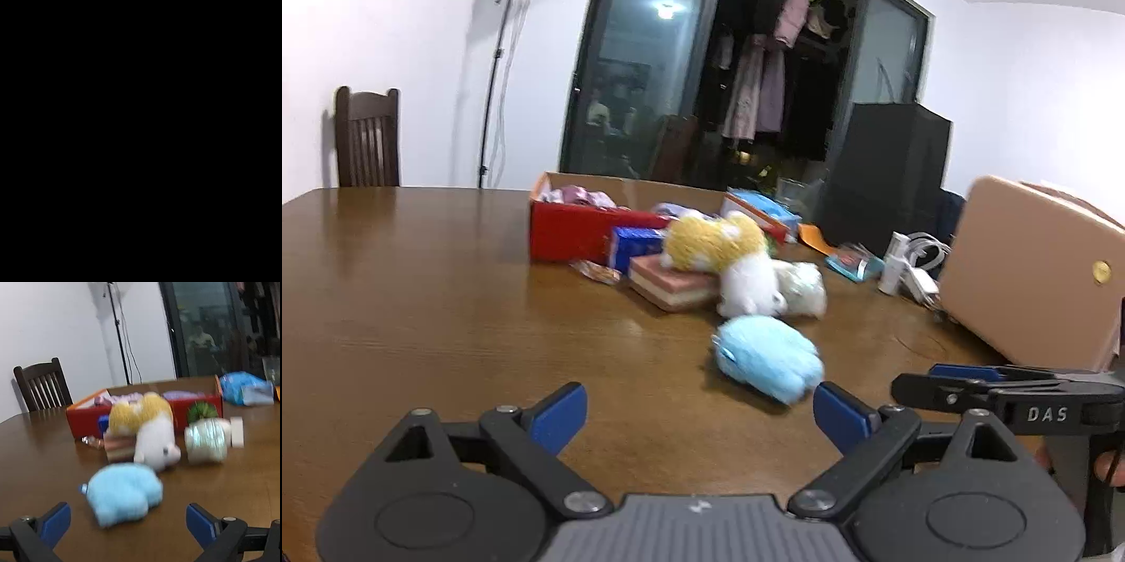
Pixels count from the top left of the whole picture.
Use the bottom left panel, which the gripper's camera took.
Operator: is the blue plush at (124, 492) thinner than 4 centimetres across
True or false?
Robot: false
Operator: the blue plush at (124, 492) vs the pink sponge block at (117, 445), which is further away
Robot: The pink sponge block lies farther out.
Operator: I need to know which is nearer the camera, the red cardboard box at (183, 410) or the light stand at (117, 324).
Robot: the red cardboard box
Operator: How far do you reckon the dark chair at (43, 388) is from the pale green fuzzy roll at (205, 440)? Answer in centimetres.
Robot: It's about 109.8 centimetres.
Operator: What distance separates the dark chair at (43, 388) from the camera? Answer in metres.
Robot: Depth: 1.186 metres.
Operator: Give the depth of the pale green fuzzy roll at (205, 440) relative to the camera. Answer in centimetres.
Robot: Approximately 30.7 centimetres.
